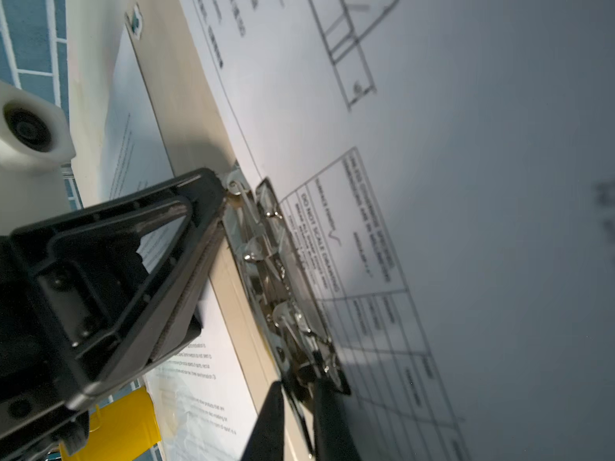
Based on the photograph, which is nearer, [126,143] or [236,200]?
[236,200]

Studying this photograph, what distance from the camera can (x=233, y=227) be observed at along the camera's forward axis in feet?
0.32

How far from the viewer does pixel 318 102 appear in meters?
0.06

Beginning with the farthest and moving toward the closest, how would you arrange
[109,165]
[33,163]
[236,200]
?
[109,165] > [33,163] > [236,200]

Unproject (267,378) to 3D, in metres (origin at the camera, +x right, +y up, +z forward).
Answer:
(-0.016, -0.054, 0.100)

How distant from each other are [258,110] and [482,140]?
0.06 meters

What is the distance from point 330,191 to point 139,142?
5.34 inches

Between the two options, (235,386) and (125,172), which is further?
(125,172)

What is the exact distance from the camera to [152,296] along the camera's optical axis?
0.10 m

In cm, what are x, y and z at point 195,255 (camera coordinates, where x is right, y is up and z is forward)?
(-4.3, -0.9, 9.8)

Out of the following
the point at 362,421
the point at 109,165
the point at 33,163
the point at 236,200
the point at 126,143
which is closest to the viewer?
the point at 362,421

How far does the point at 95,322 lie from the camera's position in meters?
0.09

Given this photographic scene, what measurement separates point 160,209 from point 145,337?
4.7cm

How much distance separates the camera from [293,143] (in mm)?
72

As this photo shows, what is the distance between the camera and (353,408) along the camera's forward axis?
0.07 metres

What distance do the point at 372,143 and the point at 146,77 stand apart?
0.409 ft

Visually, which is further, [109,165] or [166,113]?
[109,165]

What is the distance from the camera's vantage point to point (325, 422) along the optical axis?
7.0cm

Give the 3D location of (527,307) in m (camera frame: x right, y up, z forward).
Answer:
(0.037, -0.012, 0.046)

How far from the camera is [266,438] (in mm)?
65

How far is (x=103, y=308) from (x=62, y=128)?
0.326 feet

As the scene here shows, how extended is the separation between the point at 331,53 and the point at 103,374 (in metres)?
0.12

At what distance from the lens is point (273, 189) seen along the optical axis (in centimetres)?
8.1
